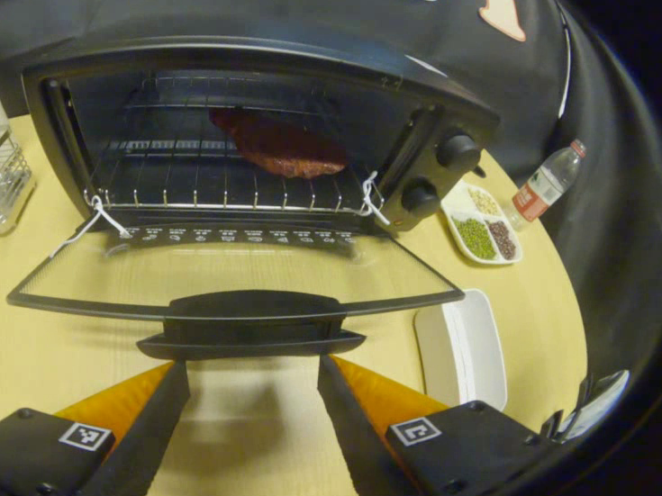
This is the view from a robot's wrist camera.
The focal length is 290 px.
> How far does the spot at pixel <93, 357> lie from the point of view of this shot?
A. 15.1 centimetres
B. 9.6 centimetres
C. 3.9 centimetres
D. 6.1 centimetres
A. 15.1 centimetres
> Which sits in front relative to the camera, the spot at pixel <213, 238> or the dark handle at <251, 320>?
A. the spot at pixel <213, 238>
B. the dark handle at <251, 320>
B. the dark handle at <251, 320>
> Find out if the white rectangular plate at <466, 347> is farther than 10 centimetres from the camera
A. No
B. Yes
B. Yes
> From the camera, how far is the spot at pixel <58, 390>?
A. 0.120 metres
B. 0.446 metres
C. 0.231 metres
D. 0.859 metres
A. 0.120 metres
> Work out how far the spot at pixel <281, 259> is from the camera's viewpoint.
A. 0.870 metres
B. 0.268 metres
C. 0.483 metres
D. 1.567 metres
B. 0.268 metres
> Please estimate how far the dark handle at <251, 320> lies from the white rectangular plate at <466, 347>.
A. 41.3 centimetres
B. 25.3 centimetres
B. 25.3 centimetres
